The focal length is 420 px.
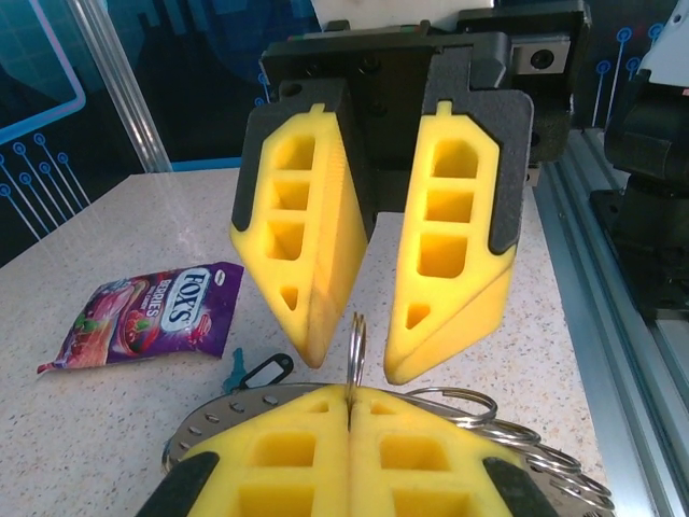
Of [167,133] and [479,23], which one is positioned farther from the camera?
[167,133]

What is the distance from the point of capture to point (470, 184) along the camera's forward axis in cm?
9.6

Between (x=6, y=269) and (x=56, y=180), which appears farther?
(x=56, y=180)

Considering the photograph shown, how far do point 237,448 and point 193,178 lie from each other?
0.738 metres

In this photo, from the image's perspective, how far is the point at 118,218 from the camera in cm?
65.1

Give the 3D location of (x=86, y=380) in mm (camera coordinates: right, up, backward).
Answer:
(-232, -110, -373)

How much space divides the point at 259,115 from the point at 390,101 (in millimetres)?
40

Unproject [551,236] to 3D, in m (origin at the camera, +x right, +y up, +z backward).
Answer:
(0.217, 0.023, -0.437)

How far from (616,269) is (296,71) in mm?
370

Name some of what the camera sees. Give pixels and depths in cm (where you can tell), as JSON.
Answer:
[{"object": "keyring", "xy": [205, 422]}, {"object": "black plastic tag", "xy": [266, 371], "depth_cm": 34.6}, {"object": "purple foil sweet packet", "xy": [151, 315], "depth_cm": 38.5}]

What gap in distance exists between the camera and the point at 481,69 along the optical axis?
10.4 cm

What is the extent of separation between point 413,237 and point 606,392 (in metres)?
0.268

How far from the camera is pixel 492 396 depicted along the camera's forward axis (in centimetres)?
29.3

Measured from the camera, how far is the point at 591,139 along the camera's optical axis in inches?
23.75

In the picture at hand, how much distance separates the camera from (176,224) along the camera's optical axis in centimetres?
59.7

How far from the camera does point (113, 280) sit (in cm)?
50.3

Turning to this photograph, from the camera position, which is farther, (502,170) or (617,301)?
(617,301)

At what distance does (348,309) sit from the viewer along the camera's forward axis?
1.290 feet
